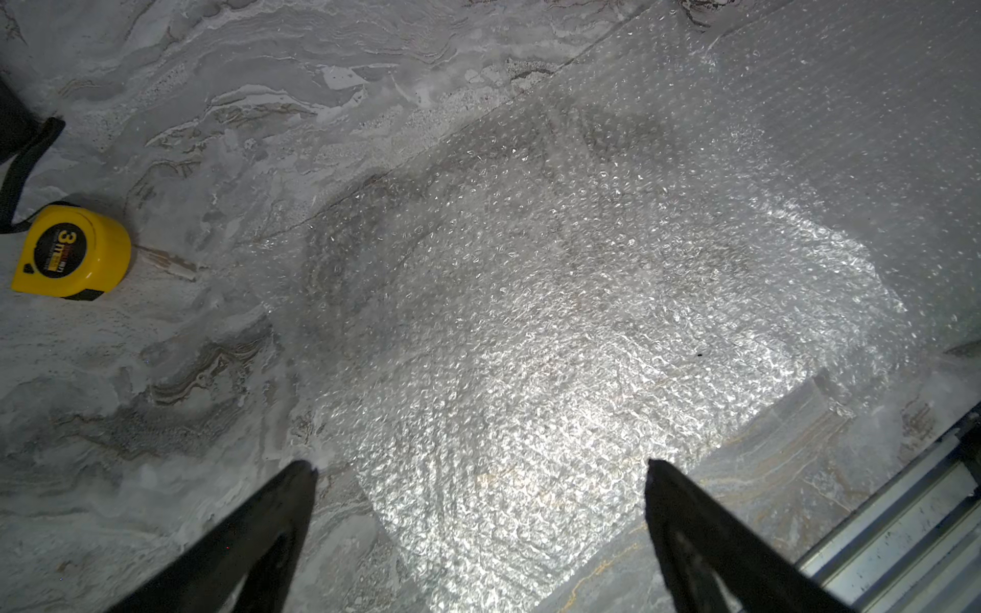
left or right from the fingertips to the tape measure at pixel x=87, y=258:
left
fingers to the bubble wrap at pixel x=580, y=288 forward along the gripper's axis:
18 cm
depth at the tape measure at pixel x=87, y=258:
23 cm
side offset from the fingertips to the bubble wrap:
8 cm right
